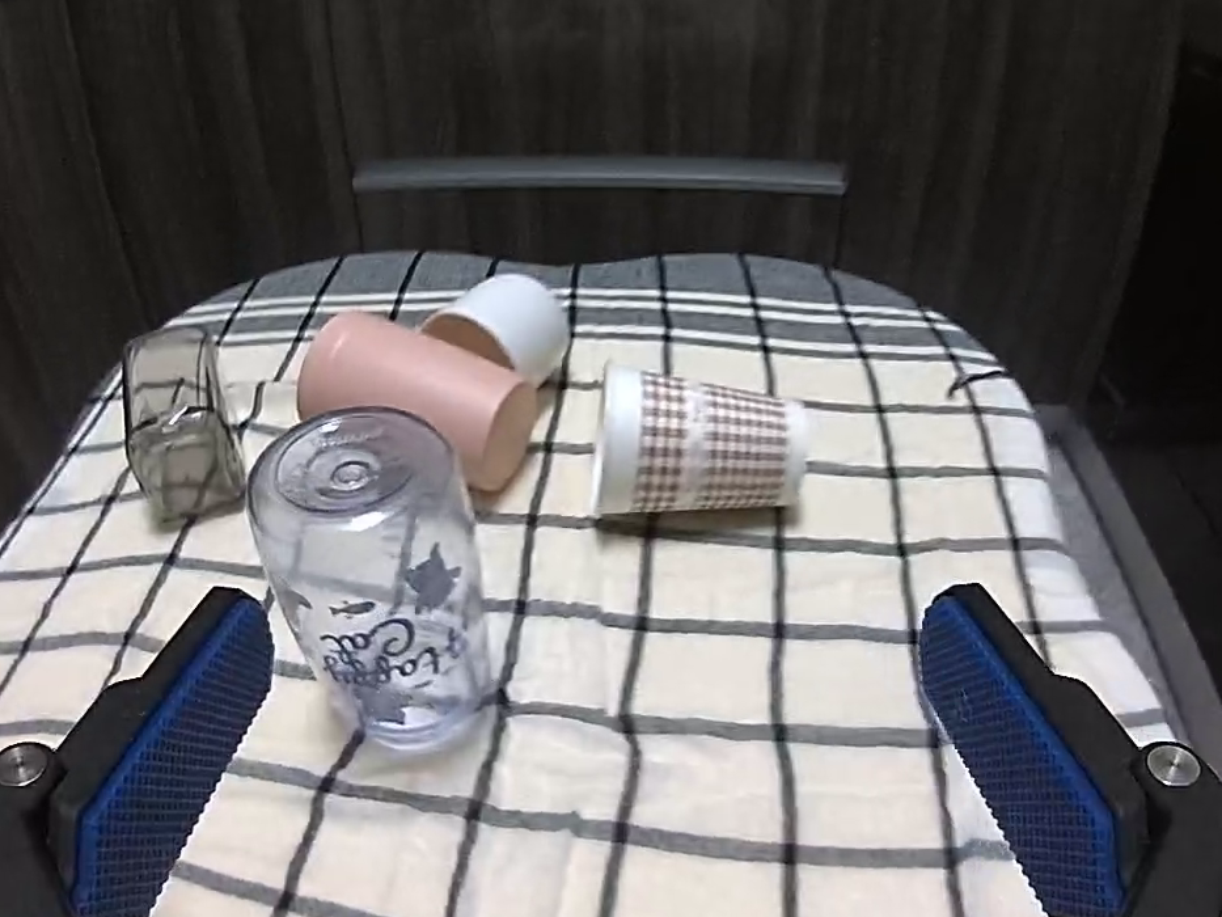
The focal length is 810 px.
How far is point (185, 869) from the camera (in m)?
0.225
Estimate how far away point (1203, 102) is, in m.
0.681
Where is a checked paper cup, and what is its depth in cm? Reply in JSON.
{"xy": [694, 443], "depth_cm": 35.0}
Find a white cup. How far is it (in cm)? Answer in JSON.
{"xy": [499, 326], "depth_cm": 41.5}
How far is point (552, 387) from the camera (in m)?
0.472
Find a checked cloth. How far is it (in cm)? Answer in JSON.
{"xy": [717, 773], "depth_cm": 26.9}
